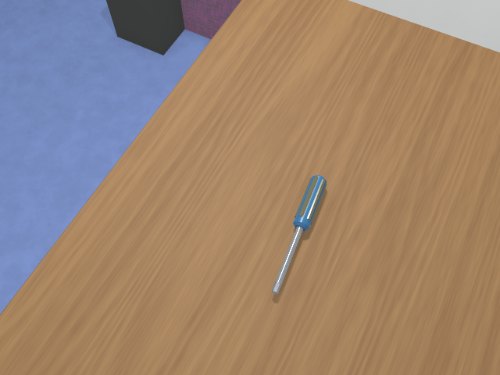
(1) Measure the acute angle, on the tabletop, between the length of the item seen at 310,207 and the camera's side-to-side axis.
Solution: around 68°
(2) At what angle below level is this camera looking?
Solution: around 61°
